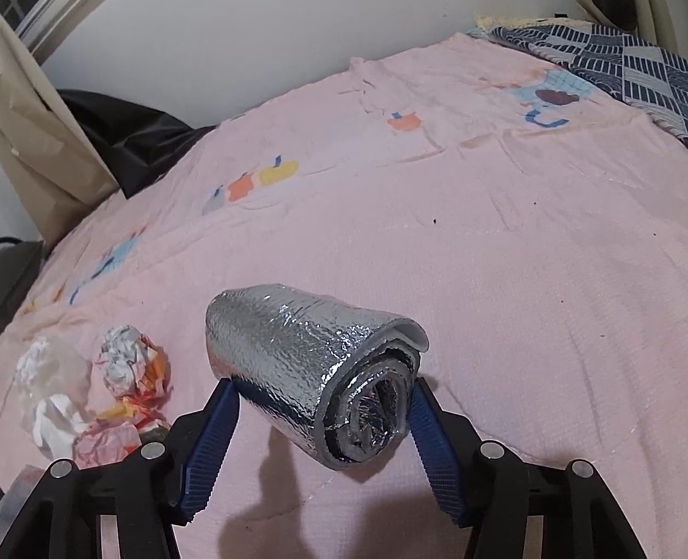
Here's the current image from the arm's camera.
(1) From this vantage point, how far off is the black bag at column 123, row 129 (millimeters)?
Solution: 630 mm
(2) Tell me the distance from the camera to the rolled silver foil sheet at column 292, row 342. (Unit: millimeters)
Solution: 95 mm
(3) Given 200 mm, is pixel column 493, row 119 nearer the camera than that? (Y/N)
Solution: N
